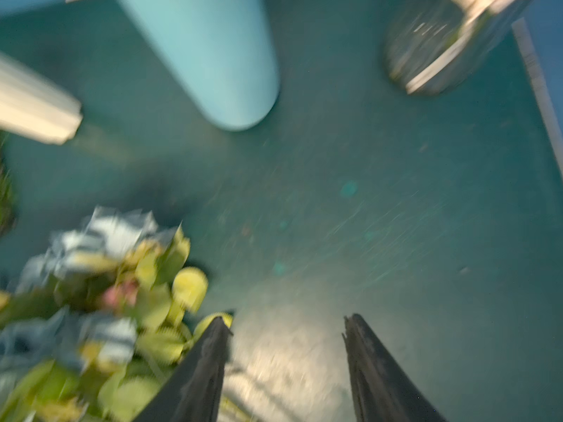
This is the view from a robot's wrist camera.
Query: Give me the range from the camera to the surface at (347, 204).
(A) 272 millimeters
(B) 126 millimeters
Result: A
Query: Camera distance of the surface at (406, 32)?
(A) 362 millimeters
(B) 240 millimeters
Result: B
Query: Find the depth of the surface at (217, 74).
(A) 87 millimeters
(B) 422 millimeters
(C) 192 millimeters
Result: C
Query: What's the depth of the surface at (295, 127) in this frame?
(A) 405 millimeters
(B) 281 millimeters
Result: B
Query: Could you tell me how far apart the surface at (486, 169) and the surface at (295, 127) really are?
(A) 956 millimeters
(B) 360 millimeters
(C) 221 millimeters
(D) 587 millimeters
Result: C
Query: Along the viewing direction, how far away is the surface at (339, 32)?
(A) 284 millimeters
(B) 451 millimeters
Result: A
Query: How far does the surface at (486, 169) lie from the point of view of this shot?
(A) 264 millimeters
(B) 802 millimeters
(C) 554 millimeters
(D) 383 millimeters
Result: A
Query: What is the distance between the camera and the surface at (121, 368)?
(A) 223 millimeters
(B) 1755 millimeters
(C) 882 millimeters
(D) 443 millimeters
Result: A
